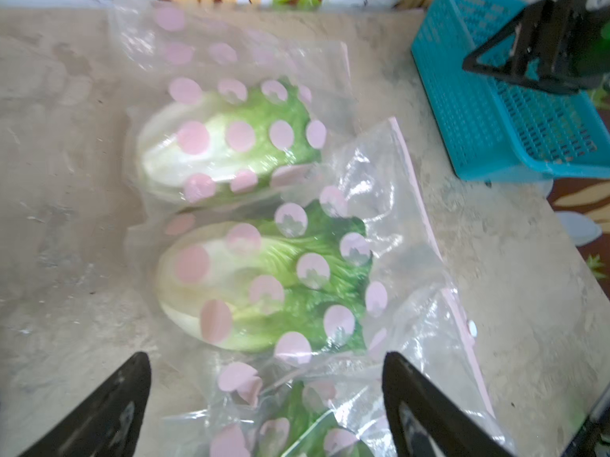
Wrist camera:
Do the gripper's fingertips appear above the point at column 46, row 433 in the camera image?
yes
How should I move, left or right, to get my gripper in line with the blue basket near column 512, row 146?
right
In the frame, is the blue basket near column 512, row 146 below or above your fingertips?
above
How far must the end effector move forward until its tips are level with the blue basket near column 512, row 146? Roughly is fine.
28 centimetres
